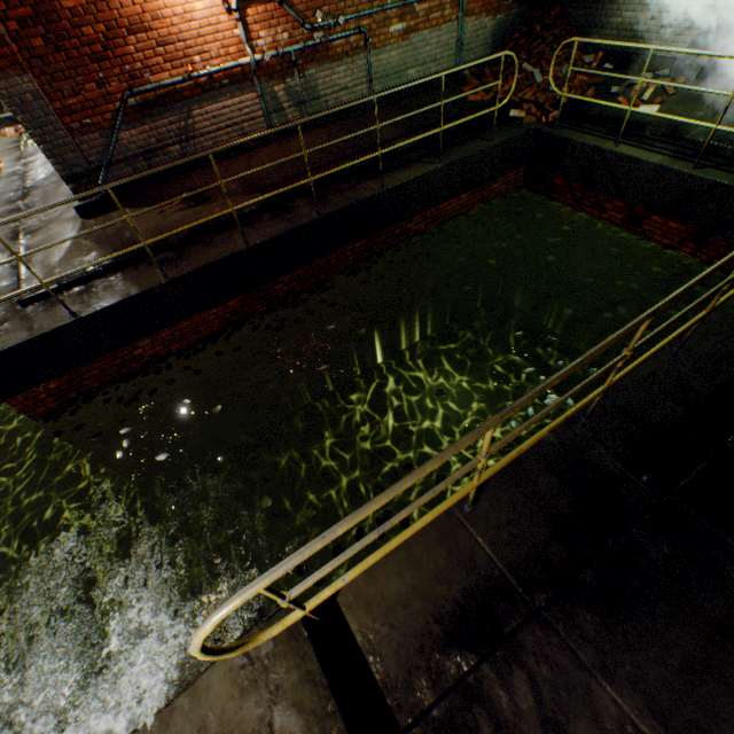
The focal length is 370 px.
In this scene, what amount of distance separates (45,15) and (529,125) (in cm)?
774

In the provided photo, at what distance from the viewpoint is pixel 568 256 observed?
796cm

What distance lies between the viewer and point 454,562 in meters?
2.58

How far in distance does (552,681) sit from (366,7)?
925 cm

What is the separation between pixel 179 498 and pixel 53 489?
4042 millimetres

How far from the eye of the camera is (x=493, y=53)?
8258 mm

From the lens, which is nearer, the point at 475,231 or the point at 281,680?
the point at 281,680

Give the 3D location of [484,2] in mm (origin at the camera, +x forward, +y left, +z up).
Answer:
(7488, -2399, 7430)

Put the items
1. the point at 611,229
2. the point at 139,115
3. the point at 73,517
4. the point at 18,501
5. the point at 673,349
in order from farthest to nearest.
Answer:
1. the point at 18,501
2. the point at 73,517
3. the point at 611,229
4. the point at 139,115
5. the point at 673,349

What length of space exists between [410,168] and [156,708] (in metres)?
10.2

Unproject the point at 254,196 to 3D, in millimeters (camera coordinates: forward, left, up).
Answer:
(6352, 1955, 2948)

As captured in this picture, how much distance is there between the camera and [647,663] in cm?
203

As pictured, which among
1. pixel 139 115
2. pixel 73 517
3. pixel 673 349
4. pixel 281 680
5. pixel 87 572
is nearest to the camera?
pixel 281 680

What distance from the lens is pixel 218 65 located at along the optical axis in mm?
5867

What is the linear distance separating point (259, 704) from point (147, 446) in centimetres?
615

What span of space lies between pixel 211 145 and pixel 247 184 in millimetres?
898

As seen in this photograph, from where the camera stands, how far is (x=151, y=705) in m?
6.14

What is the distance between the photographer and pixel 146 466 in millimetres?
7277

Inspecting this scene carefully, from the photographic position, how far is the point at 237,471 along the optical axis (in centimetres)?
826

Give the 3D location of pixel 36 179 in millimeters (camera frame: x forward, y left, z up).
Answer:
(8203, 7396, 4191)

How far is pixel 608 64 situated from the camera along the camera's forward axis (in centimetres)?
750

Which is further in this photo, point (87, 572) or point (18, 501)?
point (18, 501)

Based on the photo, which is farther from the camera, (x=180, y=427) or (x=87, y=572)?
(x=87, y=572)
